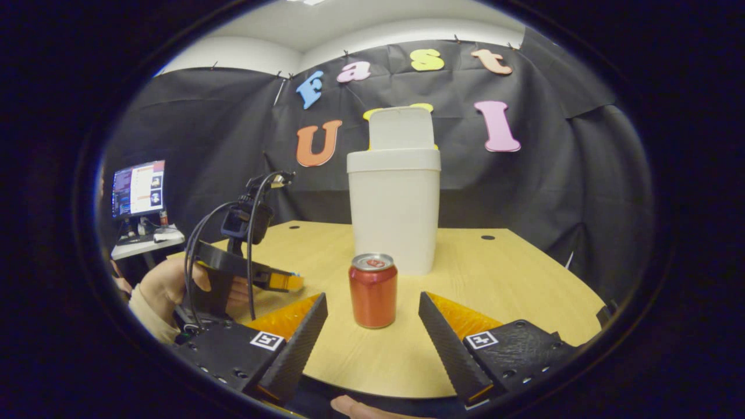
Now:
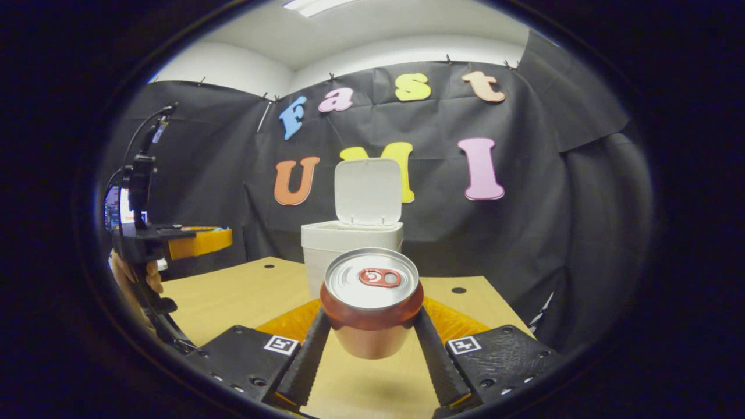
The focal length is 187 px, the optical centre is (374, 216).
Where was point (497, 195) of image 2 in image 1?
[514, 148]
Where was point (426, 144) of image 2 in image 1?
[445, 105]
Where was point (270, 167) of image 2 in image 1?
[290, 135]
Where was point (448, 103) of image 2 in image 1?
[461, 73]
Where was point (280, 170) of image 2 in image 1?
[301, 135]
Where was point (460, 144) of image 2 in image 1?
[476, 105]
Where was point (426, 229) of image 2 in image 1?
[452, 177]
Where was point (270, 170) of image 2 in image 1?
[291, 136]
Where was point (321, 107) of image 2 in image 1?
[339, 78]
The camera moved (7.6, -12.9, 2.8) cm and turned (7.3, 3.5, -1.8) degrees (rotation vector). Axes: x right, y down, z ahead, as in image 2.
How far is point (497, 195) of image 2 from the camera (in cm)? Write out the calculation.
In image 1: (514, 148)
Lens distortion: too large to triangulate
Estimated depth ≈ 59.7 cm
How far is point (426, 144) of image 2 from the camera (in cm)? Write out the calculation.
In image 1: (445, 105)
Lens distortion: too large to triangulate
Estimated depth ≈ 73.1 cm
